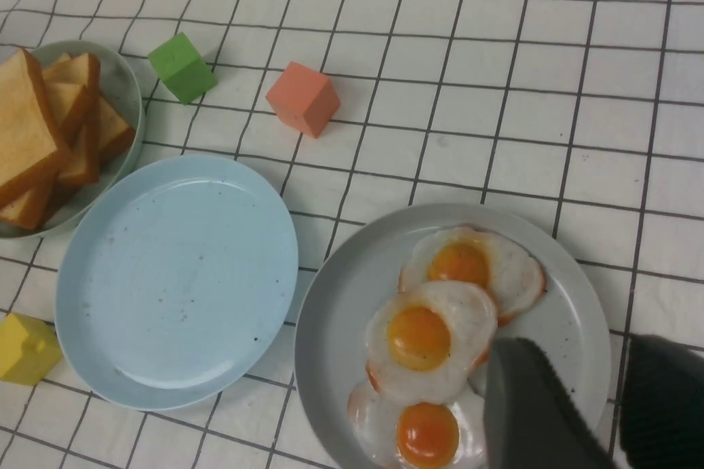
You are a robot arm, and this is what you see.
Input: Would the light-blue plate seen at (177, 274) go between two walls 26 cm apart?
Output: Yes.
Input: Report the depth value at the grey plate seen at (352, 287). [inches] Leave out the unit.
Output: 16
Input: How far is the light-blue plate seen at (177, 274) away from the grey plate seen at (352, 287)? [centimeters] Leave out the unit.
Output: 14
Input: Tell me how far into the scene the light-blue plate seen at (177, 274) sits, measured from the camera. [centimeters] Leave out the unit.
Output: 46
